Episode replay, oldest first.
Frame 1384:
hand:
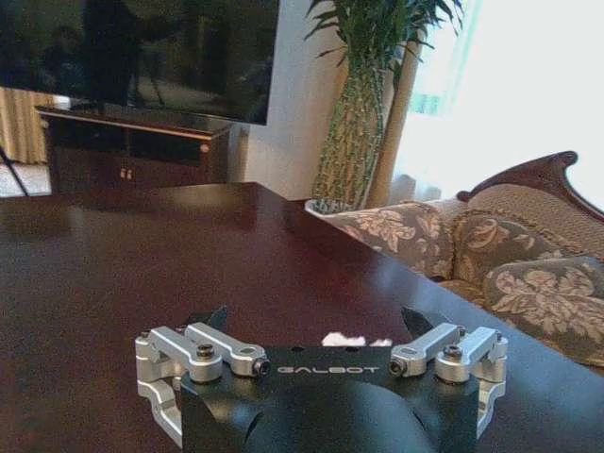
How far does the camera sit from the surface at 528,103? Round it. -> roughly 6ft
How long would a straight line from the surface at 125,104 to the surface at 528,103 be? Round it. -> roughly 7ft
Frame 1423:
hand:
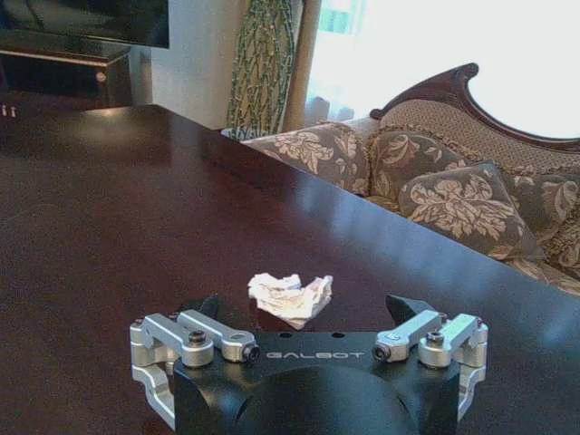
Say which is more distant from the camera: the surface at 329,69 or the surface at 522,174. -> the surface at 329,69
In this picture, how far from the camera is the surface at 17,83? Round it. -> roughly 6ft
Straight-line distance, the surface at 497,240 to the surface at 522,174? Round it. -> roughly 1ft
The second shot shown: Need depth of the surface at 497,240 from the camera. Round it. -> roughly 3ft
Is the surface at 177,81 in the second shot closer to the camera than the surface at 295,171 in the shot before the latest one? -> yep
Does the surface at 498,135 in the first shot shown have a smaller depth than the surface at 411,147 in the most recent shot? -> nope
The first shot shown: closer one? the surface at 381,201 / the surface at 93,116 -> the surface at 93,116
